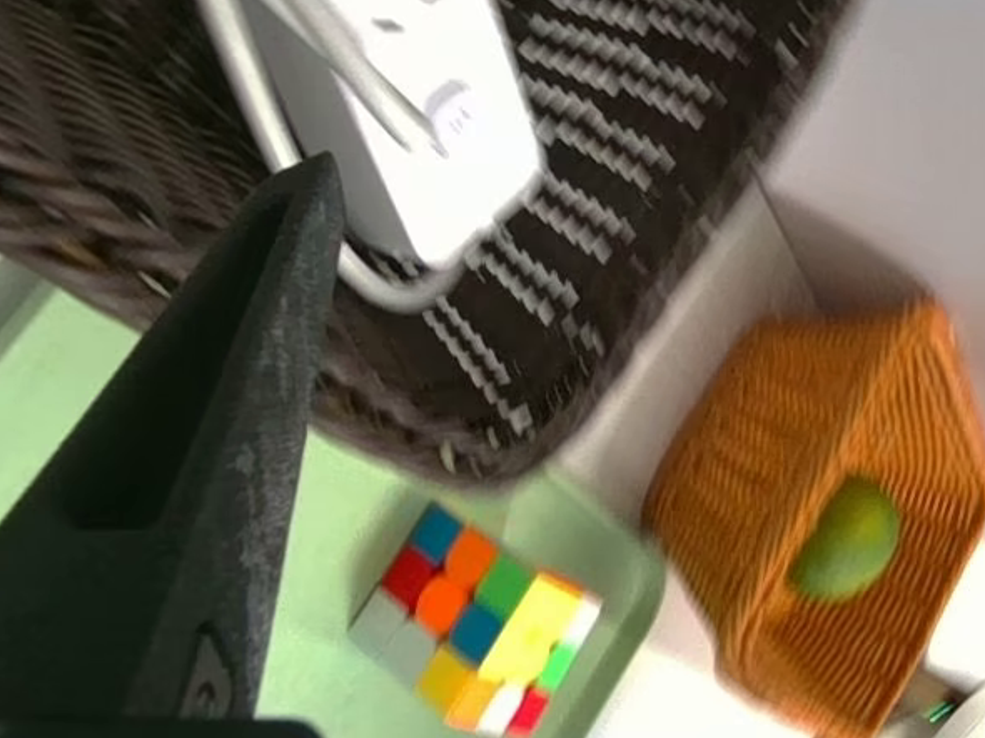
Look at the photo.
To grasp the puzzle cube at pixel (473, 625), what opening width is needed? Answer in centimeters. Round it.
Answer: Just about 8 cm.
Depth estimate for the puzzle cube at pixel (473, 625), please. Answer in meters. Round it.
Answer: It's roughly 0.37 m from the lens.
